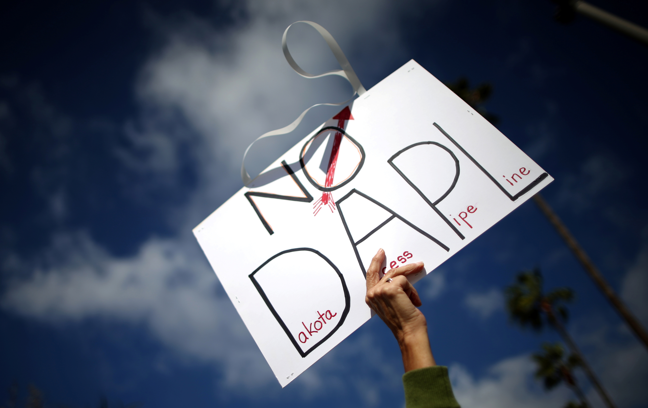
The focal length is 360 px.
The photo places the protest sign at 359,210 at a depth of 21.1 inches.
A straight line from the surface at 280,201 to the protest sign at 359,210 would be 5.7 inches long.
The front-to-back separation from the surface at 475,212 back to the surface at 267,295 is 2.9 inches.
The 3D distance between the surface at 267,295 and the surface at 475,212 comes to 12.9 inches.
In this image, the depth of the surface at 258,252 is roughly 23.0 inches.
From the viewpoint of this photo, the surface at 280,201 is 23.7 inches away.
